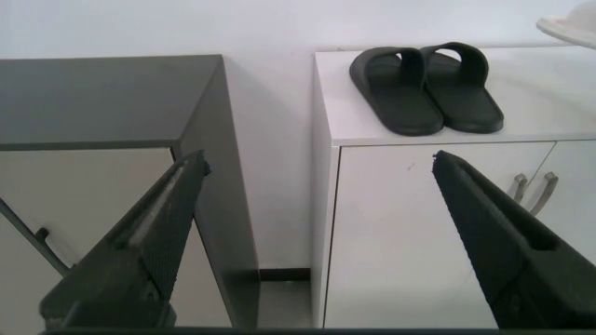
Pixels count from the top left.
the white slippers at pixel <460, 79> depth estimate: Can't see any white slippers
